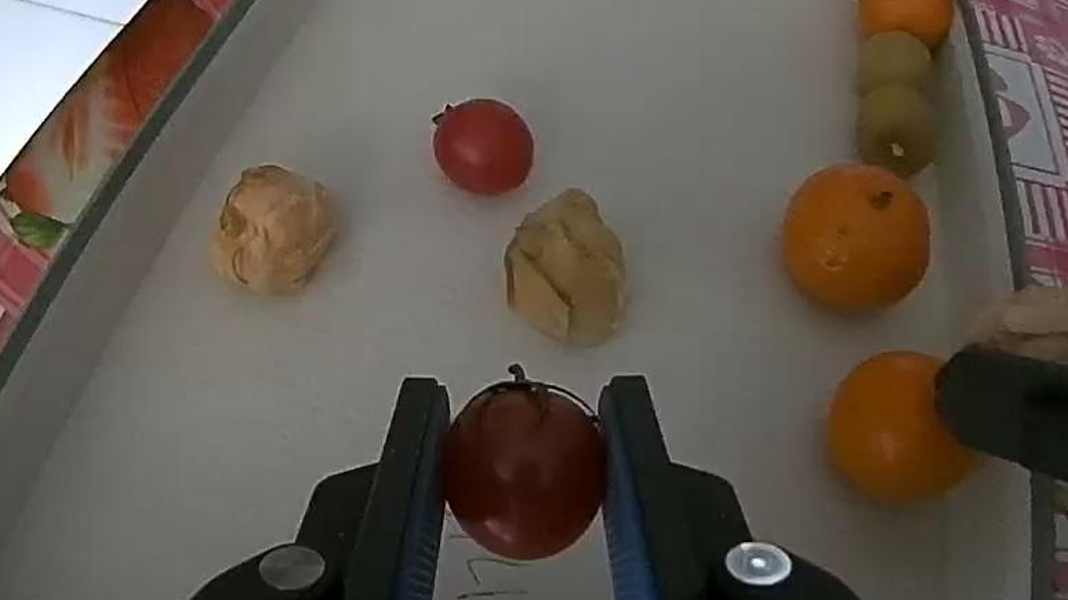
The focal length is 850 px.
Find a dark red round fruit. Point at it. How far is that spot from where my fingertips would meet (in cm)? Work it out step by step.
Where the fingertips would meet: at (515, 411), depth: about 13.1 cm
Dark red round fruit: at (522, 473), depth: about 10.4 cm
Ahead = object depth - fingertip depth = 10.4 - 13.1 = -2.7 cm
Right of the fingertips: about 0.1 cm
Down from the fingertips: about 0.1 cm
Total distance = sqrt(ahead^2 + right^2 + down^2) = sqrt((-2.7)^2 + 0.1^2 + 0.1^2) = 2.7 cm
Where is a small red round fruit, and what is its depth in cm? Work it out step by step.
Position in the image: (485, 148)
Edge pixels: (432, 148), (534, 148)
Size in pixels = 534 - 432 = 102 px
Actual size: about 2.5 cm
Distance from the camera = focal length * actual size / size in pixels = 850 * 2.5 / 102 = 20.8 cm
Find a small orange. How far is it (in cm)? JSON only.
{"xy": [908, 2], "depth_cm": 25.5}
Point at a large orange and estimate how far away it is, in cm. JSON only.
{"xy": [856, 233], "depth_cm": 18.7}
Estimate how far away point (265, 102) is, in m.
0.227
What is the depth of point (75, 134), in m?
0.185
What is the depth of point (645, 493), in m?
0.091
